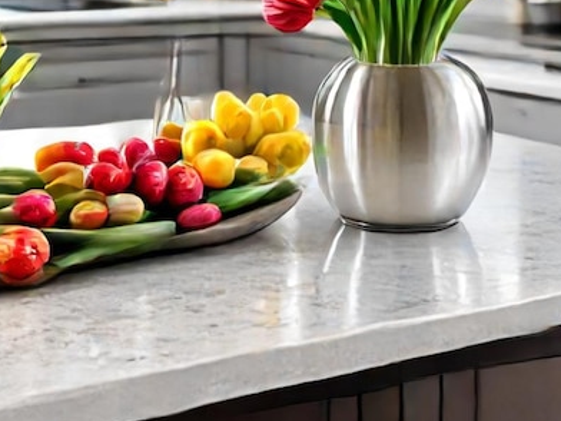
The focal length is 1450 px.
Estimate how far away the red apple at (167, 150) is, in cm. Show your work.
Endpoints: (167, 138), (167, 167)
True size ≈ 3.8 cm
Apparent size = 167 − 138 = 29 px
Distance = focal length × true size ÷ apparent size = 1450 × 3.8 ÷ 29 = 190.0 cm
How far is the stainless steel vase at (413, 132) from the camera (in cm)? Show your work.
Endpoints: (313, 140), (493, 140)
True size ≈ 22.0 cm
Apparent size = 493 − 313 = 180 px
Distance = focal length × true size ÷ apparent size = 1450 × 22.0 ÷ 180 = 177.2 cm
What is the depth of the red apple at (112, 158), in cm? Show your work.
Endpoints: (96, 155), (126, 162)
True size ≈ 3.8 cm
Apparent size = √((126 − 96)² + (162 − 155)²) = 31 px
Distance = focal length × true size ÷ apparent size = 1450 × 3.8 ÷ 31 = 177.7 cm
